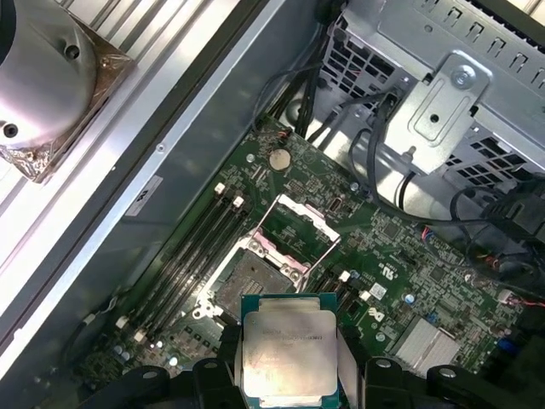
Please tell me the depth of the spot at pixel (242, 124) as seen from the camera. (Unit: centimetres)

29.5 centimetres from the camera.

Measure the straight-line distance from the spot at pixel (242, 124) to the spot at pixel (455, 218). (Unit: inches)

Roughly 8.2 inches in a straight line.

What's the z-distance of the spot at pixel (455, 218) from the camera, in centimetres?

Estimated at 30.1 centimetres.

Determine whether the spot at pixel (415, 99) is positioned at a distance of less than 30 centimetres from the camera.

Yes

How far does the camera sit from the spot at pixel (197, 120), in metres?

Its depth is about 0.176 metres.

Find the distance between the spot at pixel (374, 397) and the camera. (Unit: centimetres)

Roughly 9.3 centimetres from the viewpoint.

